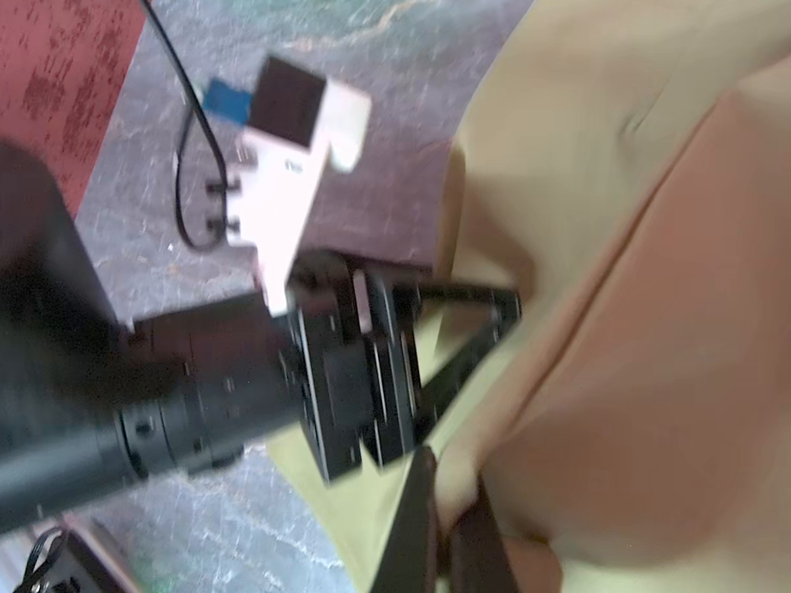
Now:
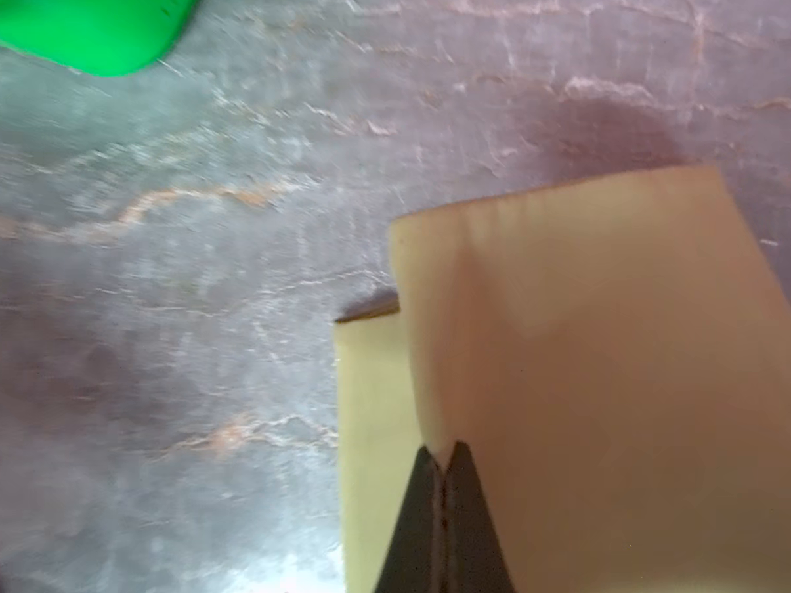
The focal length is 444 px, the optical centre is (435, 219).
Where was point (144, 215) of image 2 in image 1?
[392, 19]
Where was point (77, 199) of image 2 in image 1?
[350, 18]
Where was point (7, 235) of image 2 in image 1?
[310, 48]
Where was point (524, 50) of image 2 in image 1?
out of view
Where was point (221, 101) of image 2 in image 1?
out of view
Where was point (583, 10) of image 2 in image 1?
out of view
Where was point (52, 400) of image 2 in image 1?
hidden
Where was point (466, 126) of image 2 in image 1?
out of view
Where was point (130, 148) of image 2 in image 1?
out of view
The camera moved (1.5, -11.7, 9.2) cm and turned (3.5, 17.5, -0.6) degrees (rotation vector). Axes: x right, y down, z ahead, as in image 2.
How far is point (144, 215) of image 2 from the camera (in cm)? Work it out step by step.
In image 1: (392, 19)
Lens distortion: small, but non-square pixels can throw off triangulation
Estimated depth ≈ 21.7 cm
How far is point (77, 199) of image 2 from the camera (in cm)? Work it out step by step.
In image 1: (350, 18)
Lens distortion: small, but non-square pixels can throw off triangulation
Estimated depth ≈ 22.5 cm
